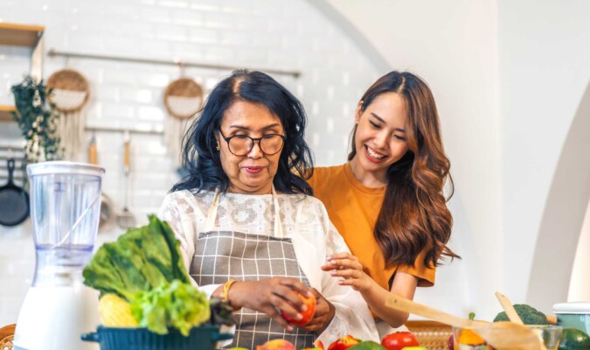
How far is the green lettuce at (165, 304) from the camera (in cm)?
108.4
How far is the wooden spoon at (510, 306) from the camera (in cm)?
152.1
